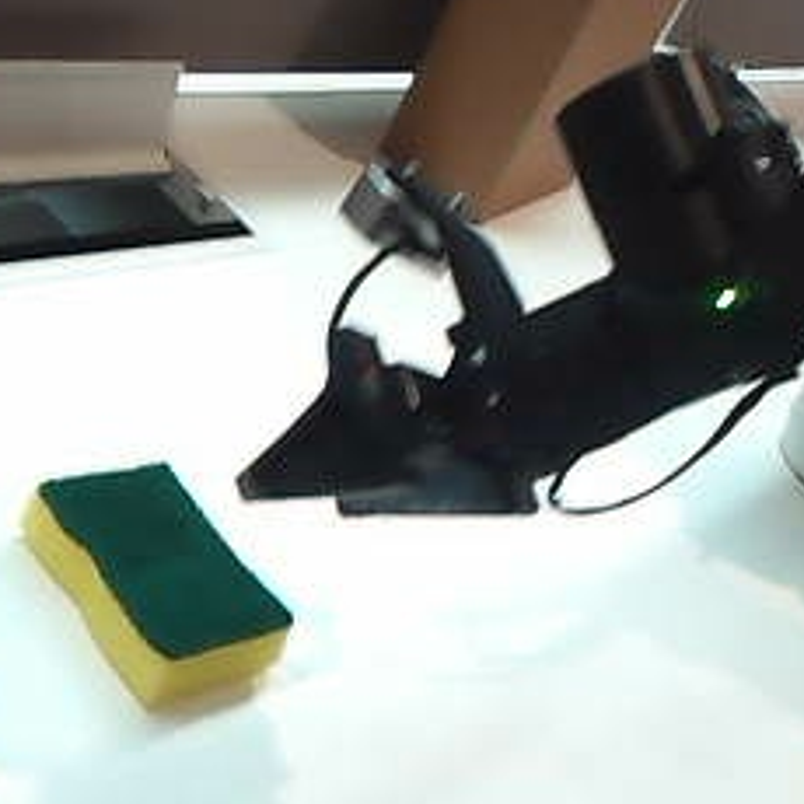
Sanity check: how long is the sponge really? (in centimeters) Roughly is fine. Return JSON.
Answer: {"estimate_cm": 11}
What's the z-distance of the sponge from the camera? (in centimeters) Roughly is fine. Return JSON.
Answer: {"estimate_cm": 64}
